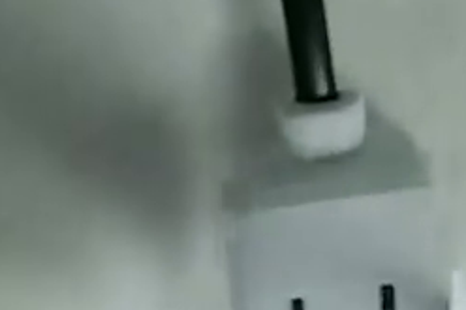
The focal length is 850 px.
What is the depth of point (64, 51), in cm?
11.9
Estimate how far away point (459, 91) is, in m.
0.121
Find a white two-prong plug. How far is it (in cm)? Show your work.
Position in the image: (341, 273)
Edges: (231, 299), (447, 268)
Apparent span = √((447 - 231)² + (299 - 268)²) = 218 px
True span ≈ 3.0 cm
Distance from the camera = focal length × true span / apparent span = 850 × 3.0 / 218 = 11.7 cm
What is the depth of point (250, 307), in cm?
11.8
